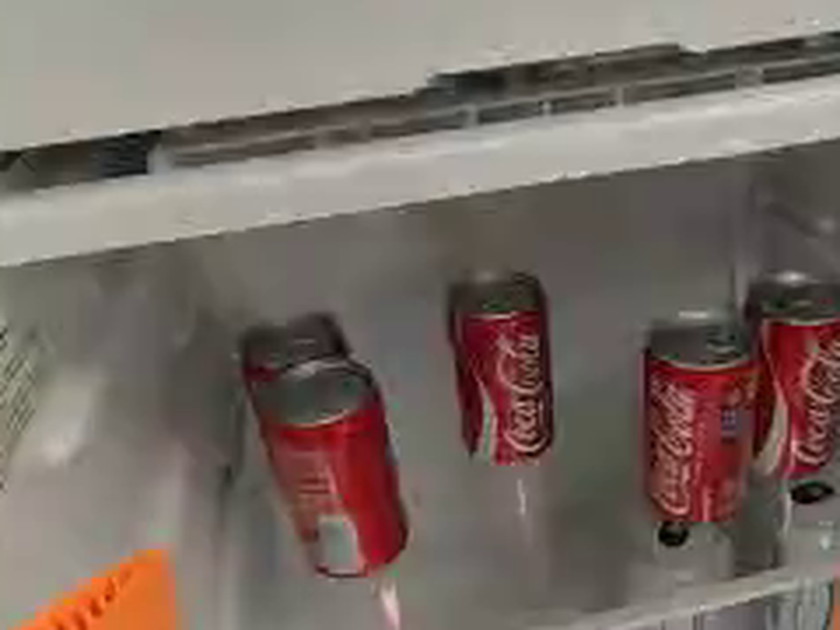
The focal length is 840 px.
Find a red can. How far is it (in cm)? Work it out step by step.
Location: (495, 309)
Edges: (494, 273), (508, 465)
Apparent size = sqrt((508 - 494)**2 + (465 - 273)**2) = 193 px
Actual size ~ 11.4 cm
Distance from the camera = focal length * actual size / apparent size = 840 * 11.4 / 193 = 49.6 cm
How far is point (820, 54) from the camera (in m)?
0.271
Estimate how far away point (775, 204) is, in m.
0.572
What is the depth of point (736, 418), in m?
0.409
